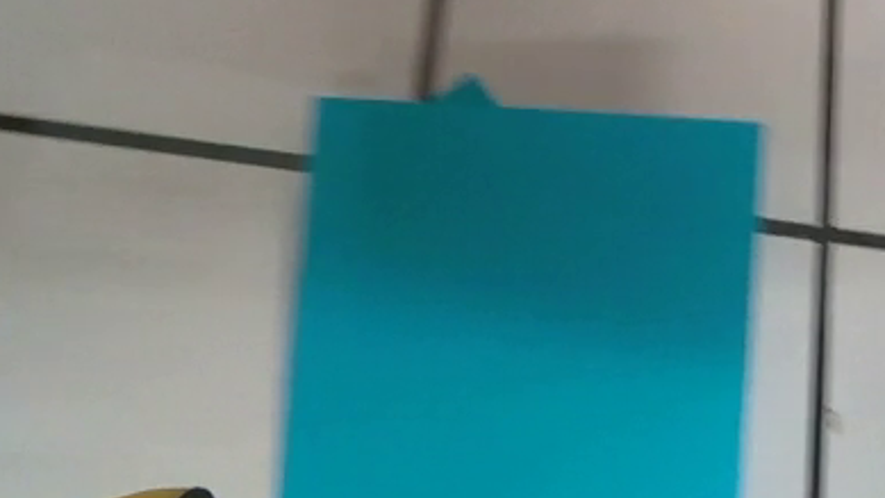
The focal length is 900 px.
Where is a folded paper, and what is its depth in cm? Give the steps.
Location: (519, 339)
Edge pixels: (286, 413), (743, 417)
Apparent size = √((743 − 286)² + (417 − 413)²) = 457 px
Physical size ≈ 9.4 cm
Distance = focal length × physical size ÷ apparent size = 900 × 9.4 ÷ 457 = 18.5 cm
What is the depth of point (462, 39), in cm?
21.1
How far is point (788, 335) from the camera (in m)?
0.21
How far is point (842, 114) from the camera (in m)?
0.23
